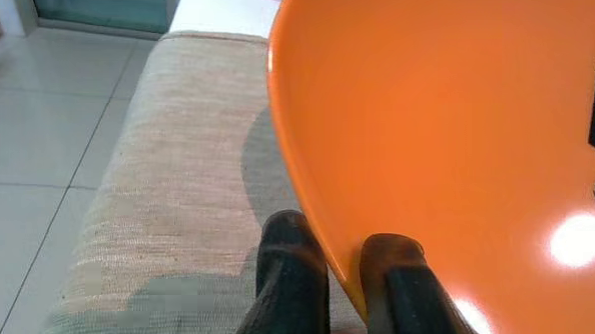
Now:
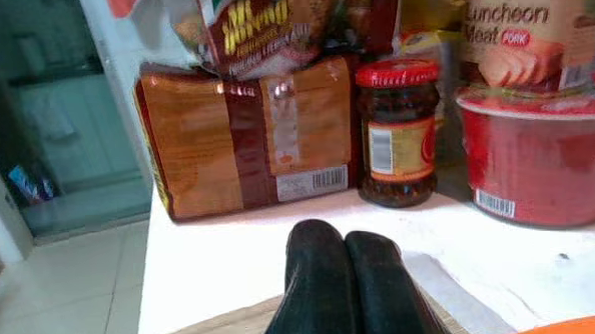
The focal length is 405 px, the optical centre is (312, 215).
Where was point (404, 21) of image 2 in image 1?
out of view
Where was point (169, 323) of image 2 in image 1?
[198, 36]
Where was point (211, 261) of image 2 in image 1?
[241, 15]
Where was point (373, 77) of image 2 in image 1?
out of view
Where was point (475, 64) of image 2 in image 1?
out of view
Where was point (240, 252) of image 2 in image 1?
[268, 17]
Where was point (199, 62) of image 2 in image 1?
out of view
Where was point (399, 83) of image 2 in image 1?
out of view
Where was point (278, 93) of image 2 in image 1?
out of view
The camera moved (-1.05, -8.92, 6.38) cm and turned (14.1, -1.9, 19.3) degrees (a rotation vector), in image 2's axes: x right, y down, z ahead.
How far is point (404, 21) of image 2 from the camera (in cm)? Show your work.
Same point in image 1: out of view, so can't triangulate
Estimated depth ≈ 36.2 cm
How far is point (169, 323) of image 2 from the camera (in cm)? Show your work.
Same point in image 1: (198, 36)
Lens distortion: small
With the camera's turn undone = (198, 36) rotated by (-14.1, 1.9, -19.3) degrees = (186, 186)
Parallax in y = 186 - 323 = -137 px
Pixels from centre = 186 - 215 = -29 px
Depth = (focal length · move down - pixels from centre · move ahead) / parallax = (405 · (-8.92) - (-29) · 6.38) / (-137) = (-3612.6 - (-185.02)) / (-137) = -3427.58 / (-137) = 25.0 cm
